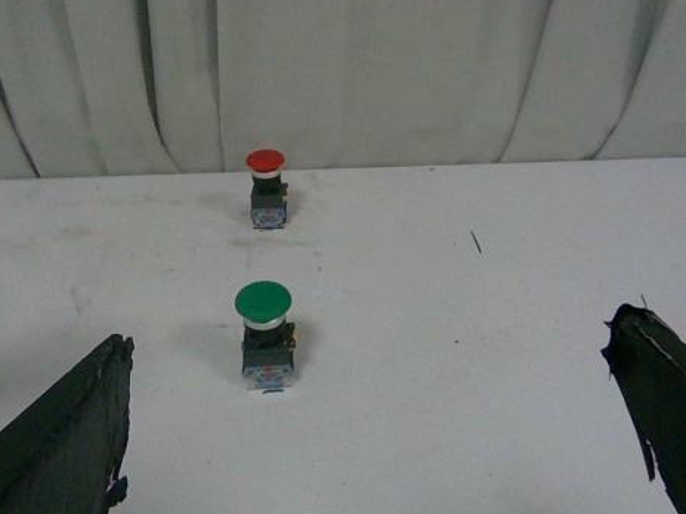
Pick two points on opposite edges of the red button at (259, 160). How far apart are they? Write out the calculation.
True size: about 3.6 cm
Edges: (247, 160), (284, 160)
Size in the image = 284 - 247 = 37 px
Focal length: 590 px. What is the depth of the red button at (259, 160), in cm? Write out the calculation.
Distance = focal length * true size / size in the image = 590 * 3.6 / 37 = 57.4 cm
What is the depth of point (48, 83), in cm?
62.7
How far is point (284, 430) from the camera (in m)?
0.395
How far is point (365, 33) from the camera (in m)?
0.602
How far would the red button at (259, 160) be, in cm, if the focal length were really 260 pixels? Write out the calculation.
Distance = focal length * true size / size in the image = 260 * 3.6 / 37 = 25.3 cm
